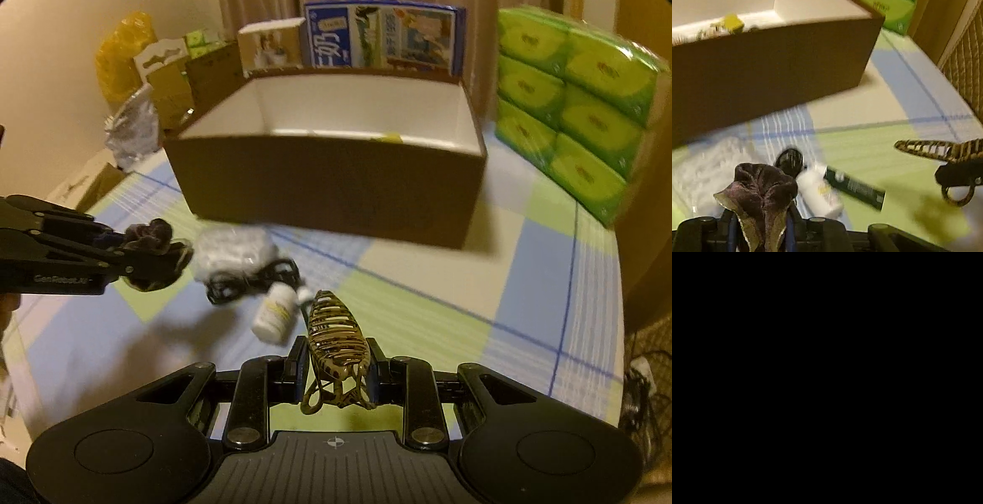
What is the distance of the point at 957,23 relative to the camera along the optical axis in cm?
94.1

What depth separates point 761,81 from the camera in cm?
27.7

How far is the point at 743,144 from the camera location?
10.43 inches

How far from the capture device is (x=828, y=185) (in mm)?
259

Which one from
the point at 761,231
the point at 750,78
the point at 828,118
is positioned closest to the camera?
the point at 761,231

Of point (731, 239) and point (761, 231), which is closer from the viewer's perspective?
point (731, 239)

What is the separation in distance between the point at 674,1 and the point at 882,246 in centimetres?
44.2

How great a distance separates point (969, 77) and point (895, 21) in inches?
18.08

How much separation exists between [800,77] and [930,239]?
0.733 ft

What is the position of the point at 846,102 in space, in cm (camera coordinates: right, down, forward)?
(2.6, -3.0, 38.0)

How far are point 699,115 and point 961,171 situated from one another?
23.4cm

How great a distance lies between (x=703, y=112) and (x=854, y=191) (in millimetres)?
165

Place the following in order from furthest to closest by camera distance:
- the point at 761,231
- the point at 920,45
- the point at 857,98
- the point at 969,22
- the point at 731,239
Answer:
the point at 920,45, the point at 969,22, the point at 857,98, the point at 761,231, the point at 731,239

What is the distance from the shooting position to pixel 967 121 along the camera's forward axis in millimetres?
441

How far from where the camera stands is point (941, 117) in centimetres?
42.3

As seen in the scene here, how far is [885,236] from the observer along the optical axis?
0.298 ft

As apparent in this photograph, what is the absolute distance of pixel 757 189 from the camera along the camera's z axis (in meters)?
0.132

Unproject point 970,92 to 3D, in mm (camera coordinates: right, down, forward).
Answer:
(481, -113, 868)

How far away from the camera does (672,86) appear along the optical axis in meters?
0.211

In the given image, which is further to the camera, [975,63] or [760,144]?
[975,63]

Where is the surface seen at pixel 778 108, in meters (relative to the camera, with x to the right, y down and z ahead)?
(-0.056, -0.020, 0.327)

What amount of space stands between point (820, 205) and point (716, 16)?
1.213 ft
